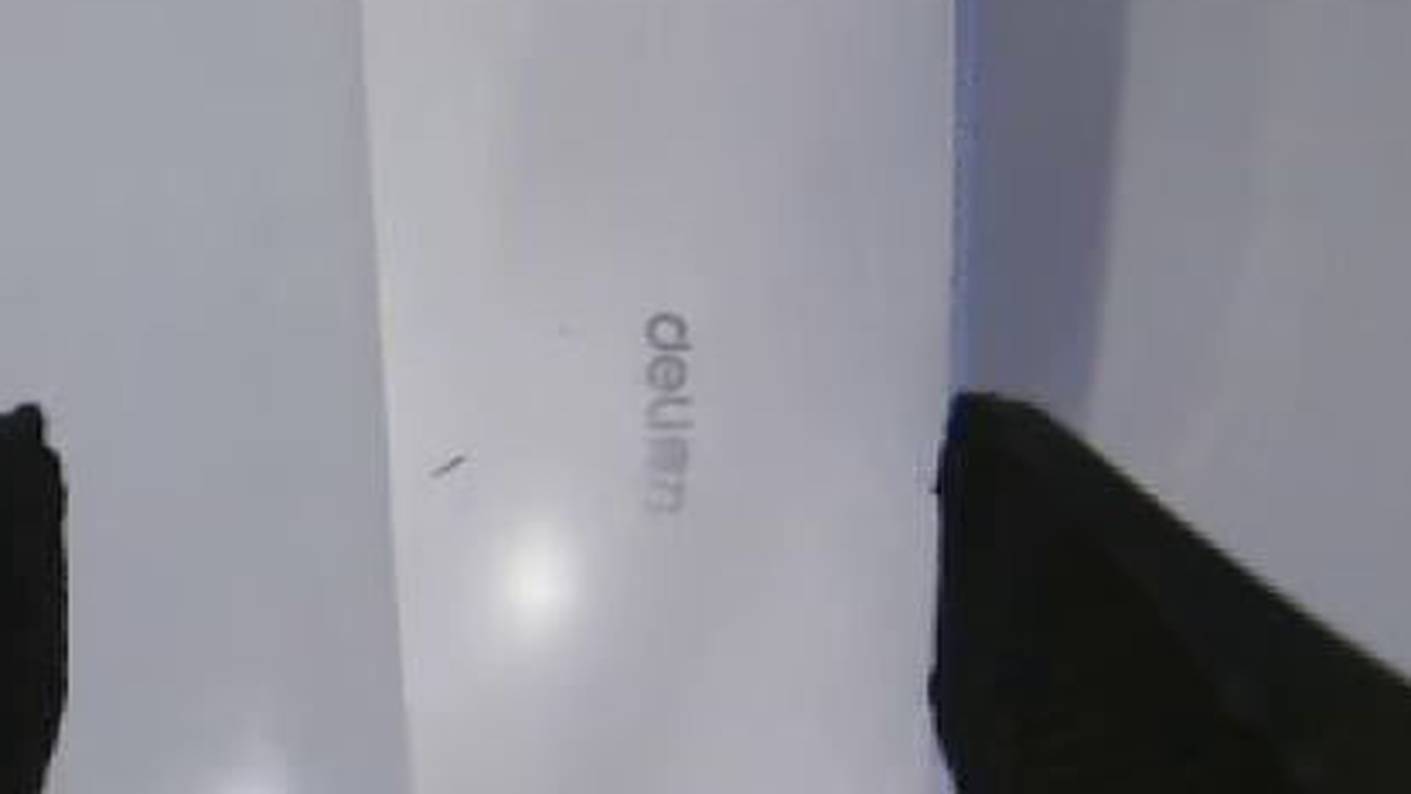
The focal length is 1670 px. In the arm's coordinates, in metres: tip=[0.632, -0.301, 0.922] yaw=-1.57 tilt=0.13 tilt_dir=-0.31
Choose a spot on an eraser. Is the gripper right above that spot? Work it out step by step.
Eraser: at (649, 328)
Going straight down, the gripper lands at: (463, 228)
Gap right in the image ≈ 0.020 m
Gap up in the image ≈ -0.011 m
Image right, in the arm's axes = (cos(yaw), sin(yaw)) = (cos(-1.57), sin(-1.57)) = (0.001, -1.000)
Image up, in the arm's axes = (-sin(yaw), cos(yaw)) = (1.000, 0.001)
Move = gap right × image right + gap up × image up = 0.020 × (0.001, -1.000) + (-0.011) × (1.000, 0.001) = (-0.011, -0.020) m
Target = tip + move = (0.632, -0.301) + (-0.011, -0.020) = (0.621, -0.321) m
Distance to move = √((-0.011)² + (-0.020)²) = 0.023 m
Lined up (within 0.02 m)? 0.023 ≥ 0.02, so no
